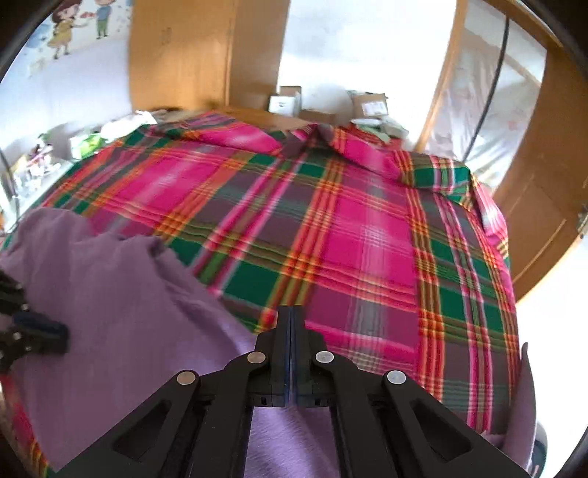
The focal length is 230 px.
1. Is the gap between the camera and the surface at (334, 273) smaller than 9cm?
No.
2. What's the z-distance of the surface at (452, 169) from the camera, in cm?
28.8cm.
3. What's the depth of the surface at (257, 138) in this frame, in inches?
13.5in.
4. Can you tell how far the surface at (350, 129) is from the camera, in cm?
107.8cm.
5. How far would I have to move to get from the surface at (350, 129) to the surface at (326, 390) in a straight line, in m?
1.276m.
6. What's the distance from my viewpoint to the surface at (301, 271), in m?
0.194m.
